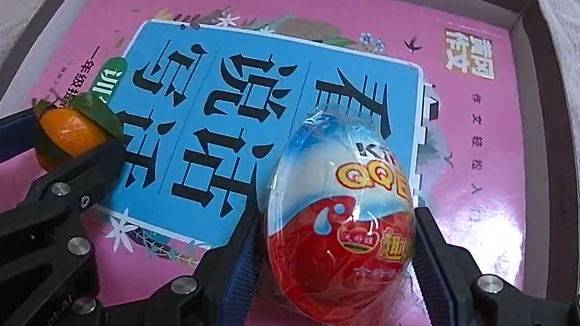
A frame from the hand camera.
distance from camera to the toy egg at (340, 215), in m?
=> 0.09 m
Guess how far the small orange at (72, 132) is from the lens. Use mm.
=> 113 mm
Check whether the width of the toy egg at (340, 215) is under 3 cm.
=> no
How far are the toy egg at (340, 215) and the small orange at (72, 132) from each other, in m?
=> 0.11 m
